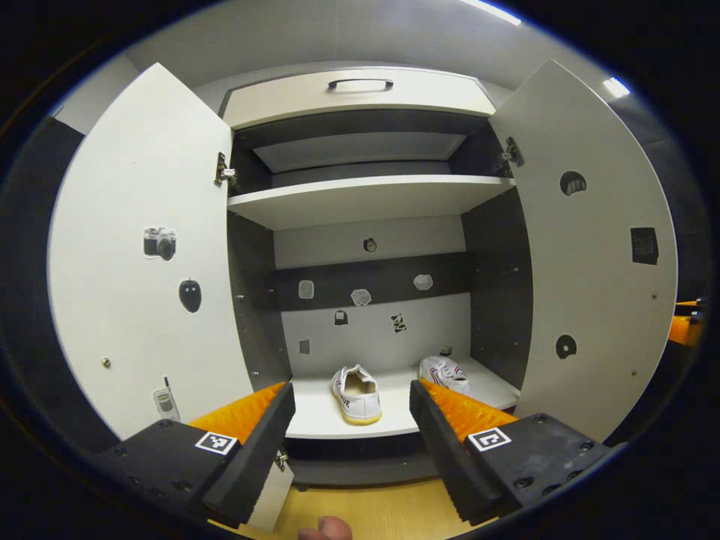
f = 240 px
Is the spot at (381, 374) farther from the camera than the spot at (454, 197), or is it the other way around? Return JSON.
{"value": "spot at (381, 374)"}
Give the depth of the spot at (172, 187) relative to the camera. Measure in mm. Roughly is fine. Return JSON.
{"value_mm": 178}
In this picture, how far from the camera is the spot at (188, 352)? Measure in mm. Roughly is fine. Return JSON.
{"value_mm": 189}
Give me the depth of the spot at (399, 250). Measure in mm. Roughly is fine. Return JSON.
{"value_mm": 570}
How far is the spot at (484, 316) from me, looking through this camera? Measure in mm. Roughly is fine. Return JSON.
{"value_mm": 500}
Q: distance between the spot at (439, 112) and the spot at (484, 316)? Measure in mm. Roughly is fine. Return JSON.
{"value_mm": 500}
